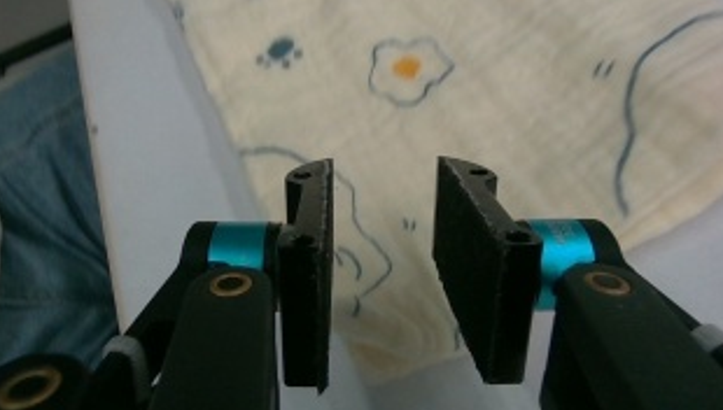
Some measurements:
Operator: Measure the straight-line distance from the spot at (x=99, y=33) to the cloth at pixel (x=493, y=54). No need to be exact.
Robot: ~0.17 m
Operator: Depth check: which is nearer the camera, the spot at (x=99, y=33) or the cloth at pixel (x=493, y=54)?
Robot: The cloth at pixel (x=493, y=54) is in front.
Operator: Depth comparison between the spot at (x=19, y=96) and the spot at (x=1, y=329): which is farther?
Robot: The spot at (x=19, y=96) is farther.
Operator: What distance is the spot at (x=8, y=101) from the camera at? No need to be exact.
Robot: Estimated at 0.33 m.
